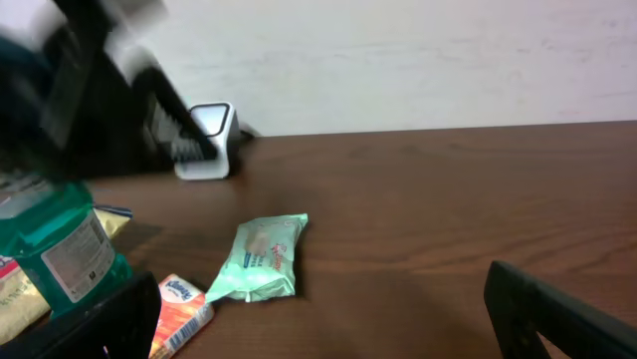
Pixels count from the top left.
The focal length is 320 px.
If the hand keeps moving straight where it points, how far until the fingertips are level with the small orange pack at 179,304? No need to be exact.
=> Approximately 13cm.
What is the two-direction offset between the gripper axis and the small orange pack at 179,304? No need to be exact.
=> Left by 12cm, down by 14cm.
